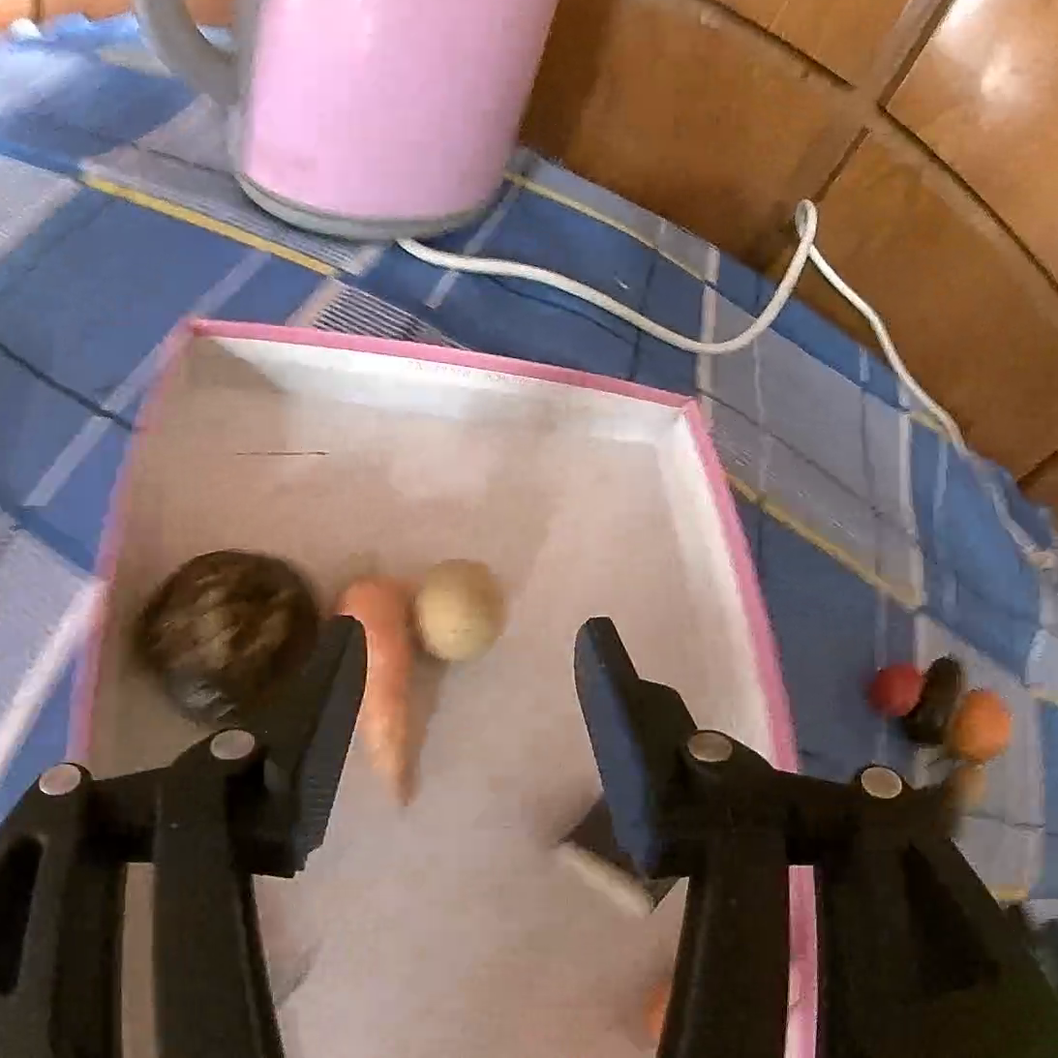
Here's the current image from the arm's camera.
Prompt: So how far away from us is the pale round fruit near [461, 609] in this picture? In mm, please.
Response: In this image, the depth of the pale round fruit near [461, 609] is roughly 156 mm.

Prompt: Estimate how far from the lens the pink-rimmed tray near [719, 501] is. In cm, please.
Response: The pink-rimmed tray near [719, 501] has a depth from the camera of 20.1 cm.

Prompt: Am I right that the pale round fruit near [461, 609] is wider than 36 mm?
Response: no

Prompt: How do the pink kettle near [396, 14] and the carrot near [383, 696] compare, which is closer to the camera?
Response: In this photo, of the pink kettle near [396, 14] and the carrot near [383, 696], the one closer to the camera is the carrot.

